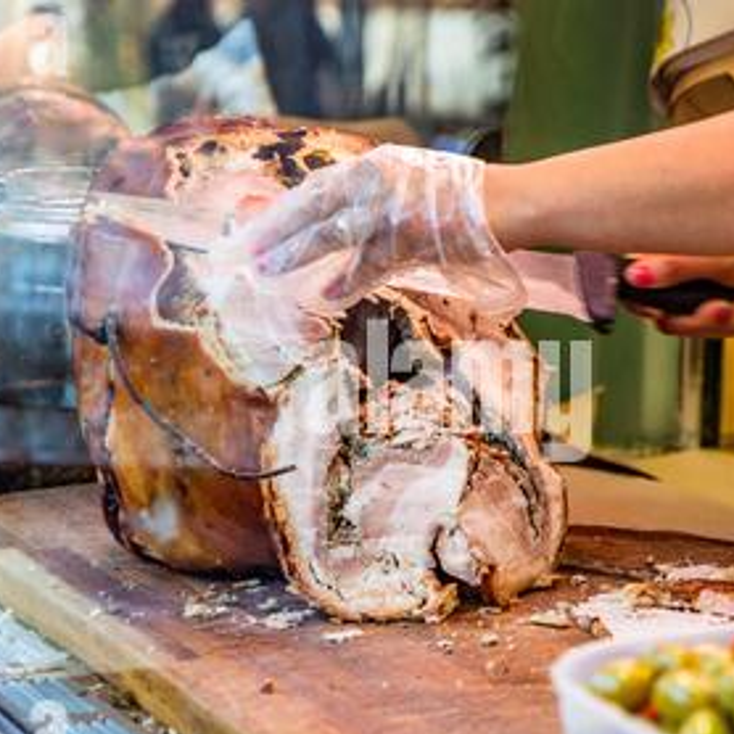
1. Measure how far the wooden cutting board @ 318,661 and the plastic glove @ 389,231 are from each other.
~0.21 m
